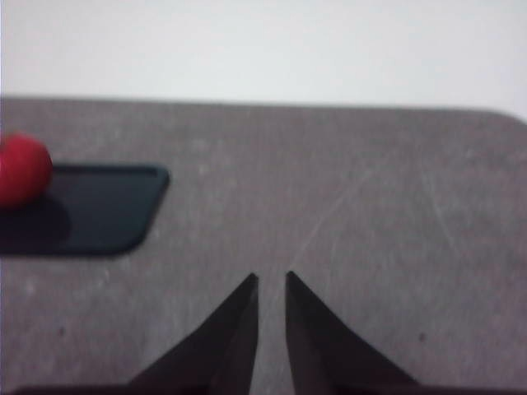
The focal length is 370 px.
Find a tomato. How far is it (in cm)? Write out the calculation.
Pixel: (22, 169)
Edge pixels: (26, 135), (26, 202)
Size in pixels = 202 − 135 = 67 px
True size ≈ 6.6 cm
Depth = focal length × true size ÷ size in pixels = 370 × 6.6 ÷ 67 = 36.4 cm
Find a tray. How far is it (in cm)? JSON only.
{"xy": [99, 215], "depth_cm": 36.5}
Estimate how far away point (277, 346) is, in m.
0.25
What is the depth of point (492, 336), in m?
0.27
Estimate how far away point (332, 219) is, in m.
0.39
